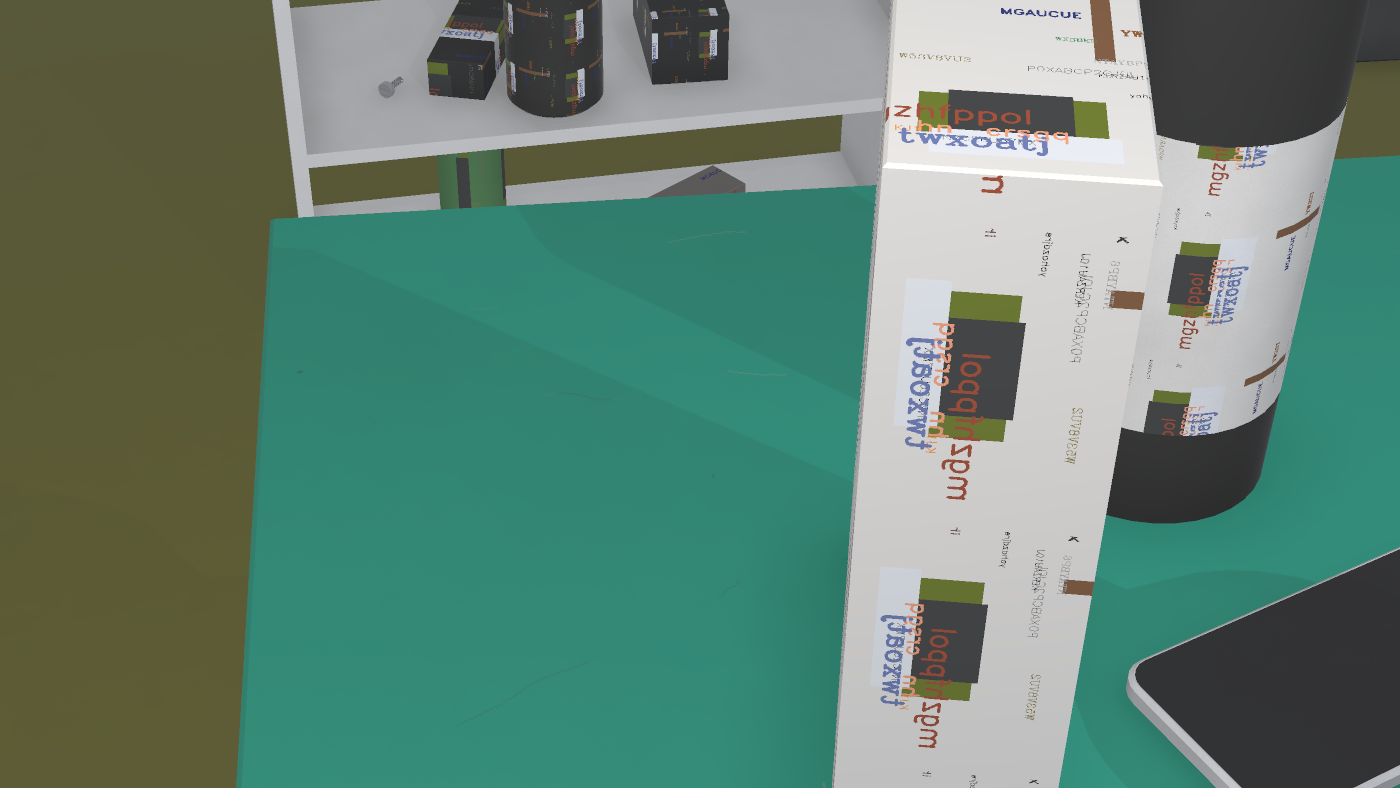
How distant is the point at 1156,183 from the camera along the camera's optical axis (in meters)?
0.406

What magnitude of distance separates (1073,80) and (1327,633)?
12.80 inches

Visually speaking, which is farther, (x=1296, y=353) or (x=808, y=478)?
(x=1296, y=353)

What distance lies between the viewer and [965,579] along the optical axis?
0.473m

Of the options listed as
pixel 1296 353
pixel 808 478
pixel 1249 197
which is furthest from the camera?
pixel 1296 353

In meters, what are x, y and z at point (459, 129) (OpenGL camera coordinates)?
(-0.210, 0.231, -1.859)

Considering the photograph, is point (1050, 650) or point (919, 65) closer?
point (919, 65)

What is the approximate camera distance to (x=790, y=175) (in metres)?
2.228

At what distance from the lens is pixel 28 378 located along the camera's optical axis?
1.958 m

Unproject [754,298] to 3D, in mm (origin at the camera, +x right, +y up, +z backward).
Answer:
(22, 39, -857)

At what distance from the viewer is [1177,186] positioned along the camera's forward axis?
669mm

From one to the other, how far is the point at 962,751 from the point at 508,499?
0.287 m

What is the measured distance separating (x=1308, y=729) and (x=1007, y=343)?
28.8cm

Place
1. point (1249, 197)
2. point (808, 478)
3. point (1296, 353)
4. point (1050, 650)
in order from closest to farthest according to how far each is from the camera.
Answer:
point (1050, 650) → point (1249, 197) → point (808, 478) → point (1296, 353)

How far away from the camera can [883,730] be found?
1.657 feet

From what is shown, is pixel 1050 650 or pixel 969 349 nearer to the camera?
pixel 969 349

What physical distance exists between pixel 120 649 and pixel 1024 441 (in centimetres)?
135.8

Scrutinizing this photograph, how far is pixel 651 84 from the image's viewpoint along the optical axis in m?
1.926

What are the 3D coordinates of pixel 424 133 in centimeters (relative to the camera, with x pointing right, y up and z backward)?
(-24.0, 22.7, -185.3)

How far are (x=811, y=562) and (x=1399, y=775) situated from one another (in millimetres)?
203

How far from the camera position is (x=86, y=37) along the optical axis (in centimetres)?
246.8

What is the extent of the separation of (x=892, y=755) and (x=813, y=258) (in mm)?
397

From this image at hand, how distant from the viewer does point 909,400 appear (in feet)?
1.456
